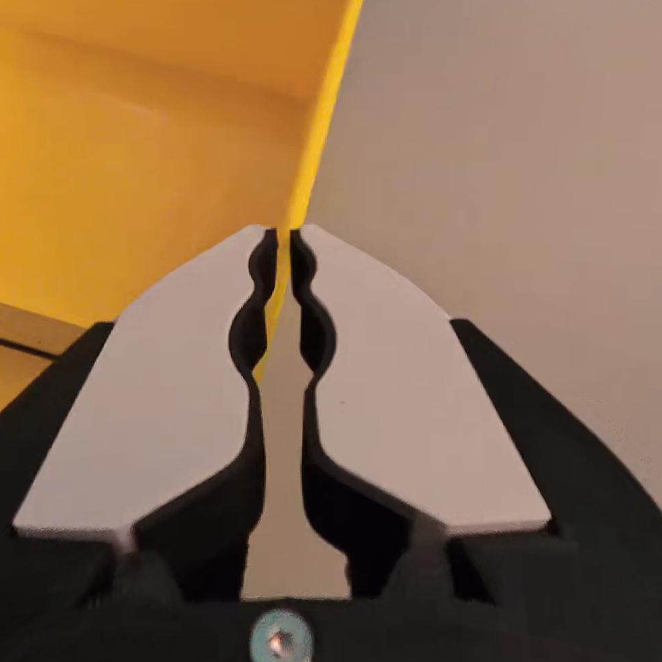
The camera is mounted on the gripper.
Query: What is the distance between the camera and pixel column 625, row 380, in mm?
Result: 252 millimetres
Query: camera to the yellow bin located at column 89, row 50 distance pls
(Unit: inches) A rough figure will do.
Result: 9 inches
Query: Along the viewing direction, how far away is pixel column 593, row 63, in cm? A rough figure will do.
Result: 25 centimetres
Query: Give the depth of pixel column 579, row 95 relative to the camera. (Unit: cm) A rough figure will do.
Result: 25 centimetres
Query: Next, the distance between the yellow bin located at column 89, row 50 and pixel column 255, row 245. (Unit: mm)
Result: 198 millimetres
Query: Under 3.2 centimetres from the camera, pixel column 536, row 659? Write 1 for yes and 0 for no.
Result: 0
